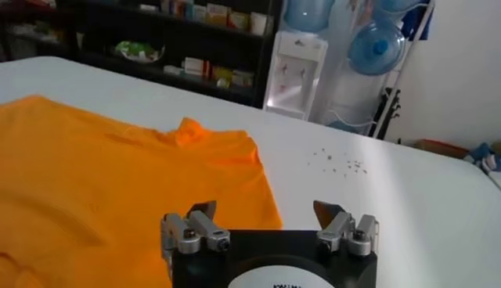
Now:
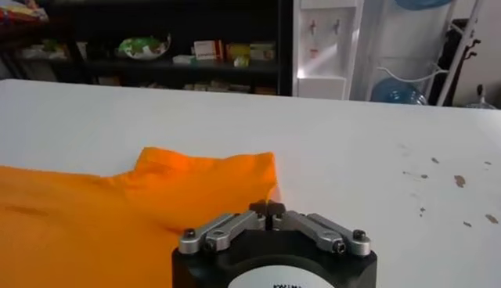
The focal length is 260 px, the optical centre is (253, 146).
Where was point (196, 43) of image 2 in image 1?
[187, 58]
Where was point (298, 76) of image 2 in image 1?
[268, 104]
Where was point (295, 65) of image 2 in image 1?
[267, 94]
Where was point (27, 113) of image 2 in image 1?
[83, 84]
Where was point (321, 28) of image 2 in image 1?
[291, 71]
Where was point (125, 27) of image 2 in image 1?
[125, 30]
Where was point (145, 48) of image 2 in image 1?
[142, 52]
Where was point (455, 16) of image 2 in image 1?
[387, 85]
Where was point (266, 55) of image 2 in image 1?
[245, 82]
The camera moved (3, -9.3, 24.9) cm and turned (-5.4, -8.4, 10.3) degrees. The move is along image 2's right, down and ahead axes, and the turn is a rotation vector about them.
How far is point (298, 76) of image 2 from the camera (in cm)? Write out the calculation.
Same point in image 1: (268, 104)
Lens distortion: small
Without the rotation = (268, 104) rotated by (5.4, 8.4, -10.3) degrees = (297, 72)
Parallax in y = 72 − 76 = -4 px, too small to triangulate
Estimated depth ≈ 133.9 cm
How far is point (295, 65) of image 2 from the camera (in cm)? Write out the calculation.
Same point in image 1: (267, 94)
Lens distortion: small
Without the rotation = (267, 94) rotated by (5.4, 8.4, -10.3) degrees = (294, 62)
Parallax in y = 62 − 65 = -3 px, too small to triangulate
Estimated depth ≈ 130.1 cm
